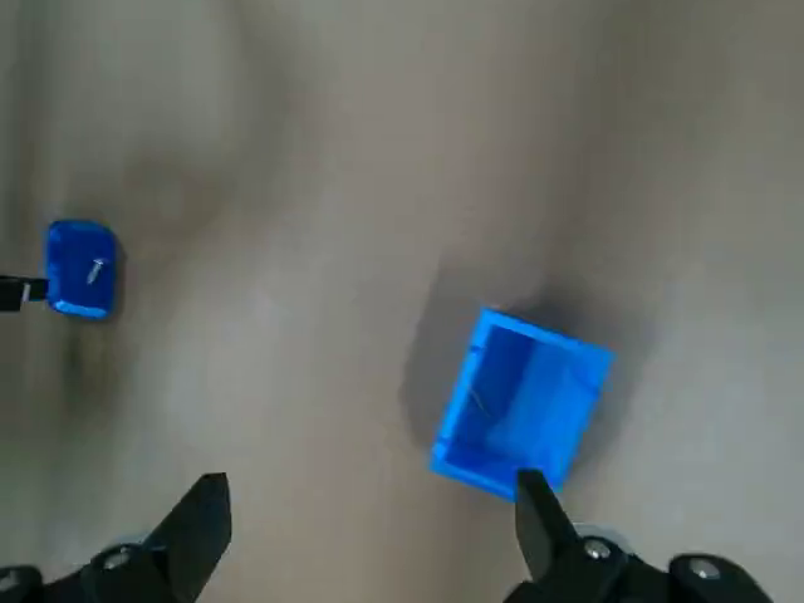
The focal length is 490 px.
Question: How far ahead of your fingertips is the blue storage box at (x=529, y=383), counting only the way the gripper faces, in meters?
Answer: 0.325 meters

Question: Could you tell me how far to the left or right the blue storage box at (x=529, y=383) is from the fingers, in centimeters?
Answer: right: 13.3 centimeters

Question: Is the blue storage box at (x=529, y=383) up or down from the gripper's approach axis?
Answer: down

